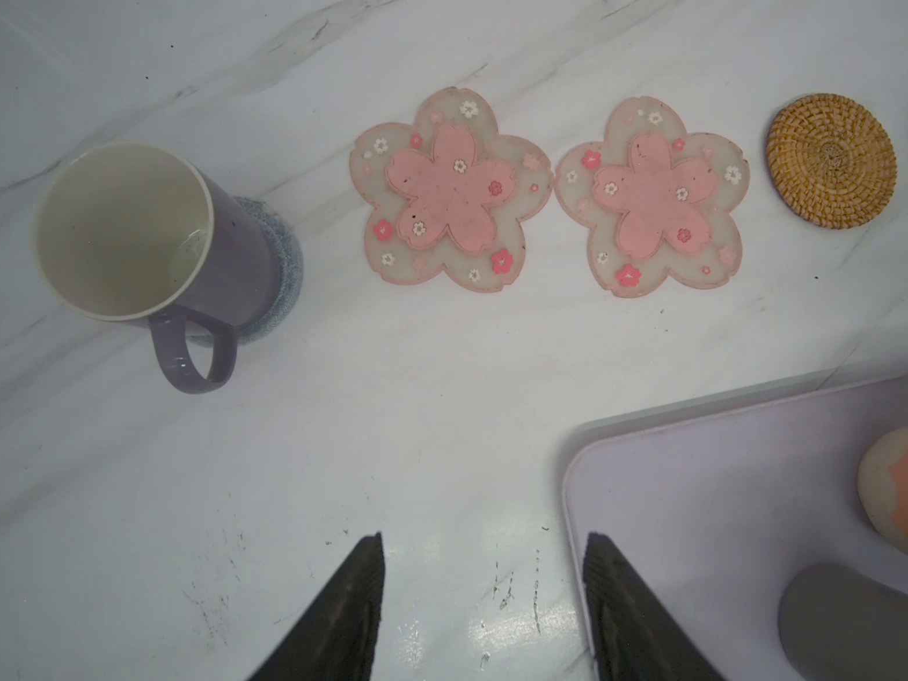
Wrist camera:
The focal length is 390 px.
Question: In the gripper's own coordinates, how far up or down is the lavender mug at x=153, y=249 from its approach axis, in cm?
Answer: 2.2 cm up.

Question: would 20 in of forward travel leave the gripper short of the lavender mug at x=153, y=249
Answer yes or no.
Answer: No.

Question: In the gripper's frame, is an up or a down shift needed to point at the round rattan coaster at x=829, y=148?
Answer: Up.

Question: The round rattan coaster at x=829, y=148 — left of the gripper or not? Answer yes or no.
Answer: No.

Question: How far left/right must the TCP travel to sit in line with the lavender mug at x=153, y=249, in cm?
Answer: 21.7 cm left.

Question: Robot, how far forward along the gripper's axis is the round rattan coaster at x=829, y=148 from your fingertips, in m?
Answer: 0.277 m.

